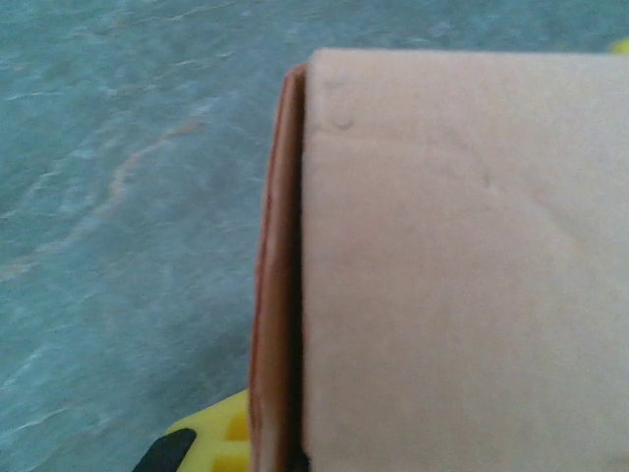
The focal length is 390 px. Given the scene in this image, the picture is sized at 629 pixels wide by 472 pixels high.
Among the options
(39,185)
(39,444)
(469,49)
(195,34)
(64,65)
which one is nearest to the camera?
(39,444)

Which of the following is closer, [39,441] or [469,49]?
[39,441]

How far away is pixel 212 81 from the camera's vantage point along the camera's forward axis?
281 millimetres

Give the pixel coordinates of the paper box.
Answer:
[452,265]

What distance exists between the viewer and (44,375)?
0.696 feet

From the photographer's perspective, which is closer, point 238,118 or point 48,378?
point 48,378

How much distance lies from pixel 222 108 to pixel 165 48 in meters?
0.059

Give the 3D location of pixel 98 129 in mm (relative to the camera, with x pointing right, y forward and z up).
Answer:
(-138, 250, 70)

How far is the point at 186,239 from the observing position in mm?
250

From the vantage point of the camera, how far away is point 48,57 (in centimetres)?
25.1

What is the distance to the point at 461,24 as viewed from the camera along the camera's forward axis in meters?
0.368

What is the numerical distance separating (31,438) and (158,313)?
0.289 ft

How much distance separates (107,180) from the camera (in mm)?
245

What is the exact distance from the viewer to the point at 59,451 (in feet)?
0.677

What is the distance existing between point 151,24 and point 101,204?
13.9 cm

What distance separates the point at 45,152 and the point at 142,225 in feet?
0.241

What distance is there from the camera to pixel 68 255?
229 mm

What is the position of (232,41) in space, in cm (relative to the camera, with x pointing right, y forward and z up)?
(-5.9, 29.3, 14.9)
